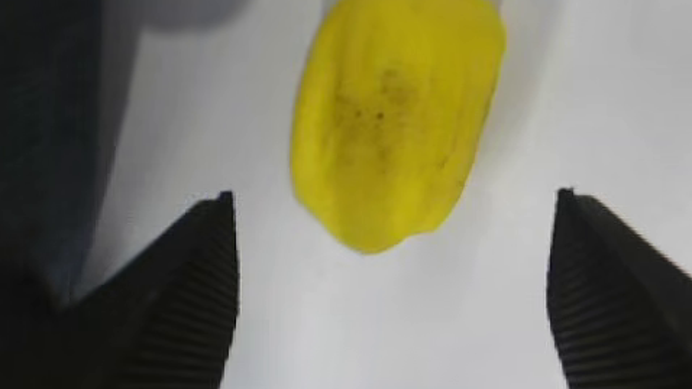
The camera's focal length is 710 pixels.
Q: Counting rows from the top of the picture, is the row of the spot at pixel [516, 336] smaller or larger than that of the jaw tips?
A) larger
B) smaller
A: A) larger
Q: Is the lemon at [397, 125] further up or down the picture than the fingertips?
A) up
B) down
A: A) up
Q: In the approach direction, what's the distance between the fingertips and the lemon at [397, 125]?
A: 0.020 metres
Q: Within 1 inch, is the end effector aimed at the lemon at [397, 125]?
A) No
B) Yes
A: B) Yes
